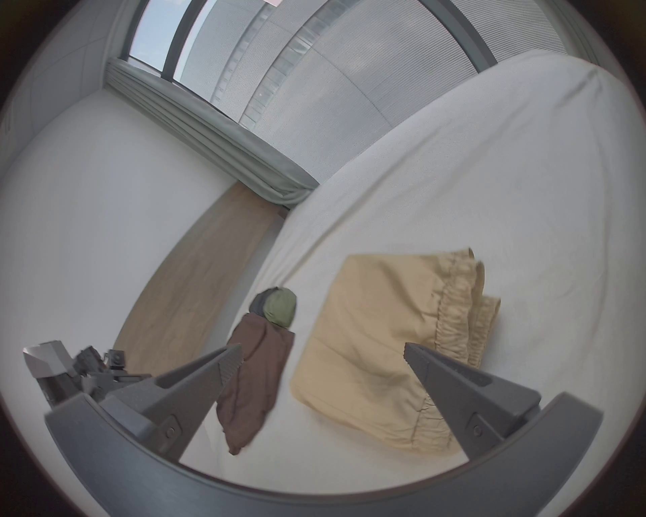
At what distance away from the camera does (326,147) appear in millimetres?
1052

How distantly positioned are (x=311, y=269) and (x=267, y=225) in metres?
0.812

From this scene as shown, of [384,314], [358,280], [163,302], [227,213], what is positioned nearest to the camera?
[384,314]

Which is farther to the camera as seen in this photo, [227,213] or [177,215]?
[227,213]

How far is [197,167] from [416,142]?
1.353 m

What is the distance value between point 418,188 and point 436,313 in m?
0.291

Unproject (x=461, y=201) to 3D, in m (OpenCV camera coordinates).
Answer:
(0.221, -0.092, 0.224)

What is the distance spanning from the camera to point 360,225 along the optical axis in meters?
0.422

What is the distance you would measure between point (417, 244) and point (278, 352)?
1.149 ft

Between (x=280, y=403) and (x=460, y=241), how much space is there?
1.366 feet

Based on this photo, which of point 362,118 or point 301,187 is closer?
point 362,118

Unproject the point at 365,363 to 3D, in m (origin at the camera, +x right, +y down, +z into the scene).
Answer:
(0.045, 0.108, 0.164)

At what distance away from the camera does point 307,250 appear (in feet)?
1.914

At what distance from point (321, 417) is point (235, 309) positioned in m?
0.816

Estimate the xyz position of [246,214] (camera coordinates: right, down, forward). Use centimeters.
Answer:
(-51.4, -30.7, 111.1)

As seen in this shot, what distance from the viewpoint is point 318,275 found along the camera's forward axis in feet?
1.457

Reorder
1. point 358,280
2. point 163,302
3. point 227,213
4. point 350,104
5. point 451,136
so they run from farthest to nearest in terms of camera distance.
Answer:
point 227,213, point 350,104, point 163,302, point 451,136, point 358,280

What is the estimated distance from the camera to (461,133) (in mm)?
296

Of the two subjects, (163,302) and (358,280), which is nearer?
(358,280)

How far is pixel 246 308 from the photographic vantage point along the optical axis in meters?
0.724

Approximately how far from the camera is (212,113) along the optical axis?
0.809m

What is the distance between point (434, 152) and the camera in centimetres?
34.3

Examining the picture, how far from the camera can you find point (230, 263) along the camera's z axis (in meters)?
0.939
